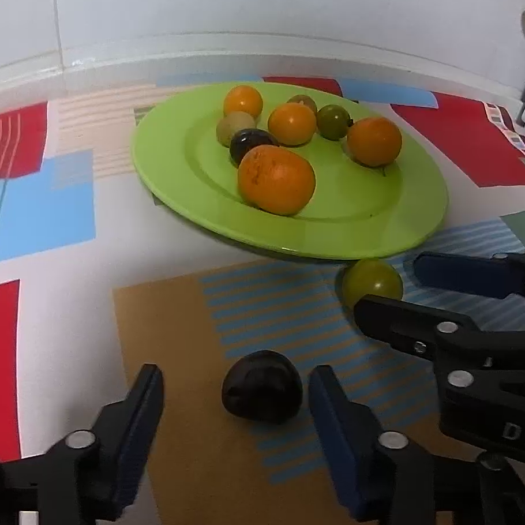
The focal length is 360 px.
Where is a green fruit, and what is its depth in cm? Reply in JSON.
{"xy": [334, 121], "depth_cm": 24.1}
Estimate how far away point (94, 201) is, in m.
0.20
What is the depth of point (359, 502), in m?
0.06
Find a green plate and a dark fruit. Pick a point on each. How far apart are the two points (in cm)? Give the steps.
Green plate: pixel (363, 212), depth ≈ 20.0 cm
Dark fruit: pixel (261, 389), depth ≈ 11.3 cm
Difference across the image ≈ 10.3 cm
Depth difference = 20.0 − 11.3 = 8.7 cm
Total distance = √(difference across the image² + depth difference²) = √(10.3² + 8.7²) = 13.5 cm
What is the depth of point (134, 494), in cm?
7.3
